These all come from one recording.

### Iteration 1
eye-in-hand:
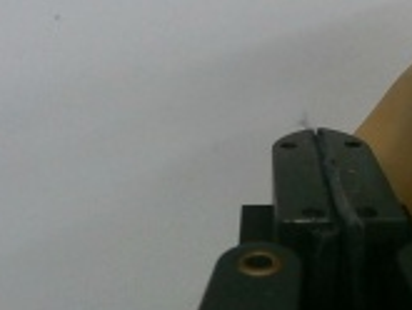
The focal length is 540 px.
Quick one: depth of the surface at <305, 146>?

approx. 0.101 m

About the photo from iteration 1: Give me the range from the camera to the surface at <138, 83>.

approx. 0.158 m

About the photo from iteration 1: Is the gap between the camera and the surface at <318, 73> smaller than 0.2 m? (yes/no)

yes


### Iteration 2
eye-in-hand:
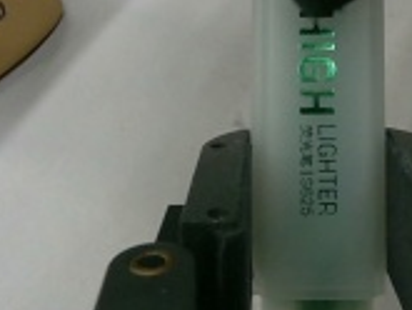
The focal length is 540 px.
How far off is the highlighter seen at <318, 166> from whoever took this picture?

approx. 0.079 m

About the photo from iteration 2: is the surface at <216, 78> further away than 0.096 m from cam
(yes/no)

yes


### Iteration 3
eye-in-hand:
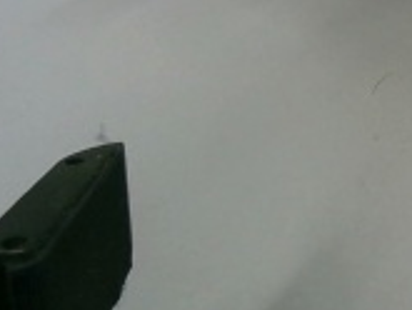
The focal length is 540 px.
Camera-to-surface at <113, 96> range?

approx. 0.202 m

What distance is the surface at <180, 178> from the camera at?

approx. 0.178 m

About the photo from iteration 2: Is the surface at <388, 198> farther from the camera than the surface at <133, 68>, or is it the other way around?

the surface at <133, 68>

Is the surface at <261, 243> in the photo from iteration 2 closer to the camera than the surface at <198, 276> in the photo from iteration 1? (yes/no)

yes

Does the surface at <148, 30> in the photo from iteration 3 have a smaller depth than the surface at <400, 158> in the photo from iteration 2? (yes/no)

no

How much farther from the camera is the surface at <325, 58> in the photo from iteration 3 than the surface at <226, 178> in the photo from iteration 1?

0.065 m

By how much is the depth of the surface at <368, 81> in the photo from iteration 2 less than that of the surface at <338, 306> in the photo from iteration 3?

0.071 m

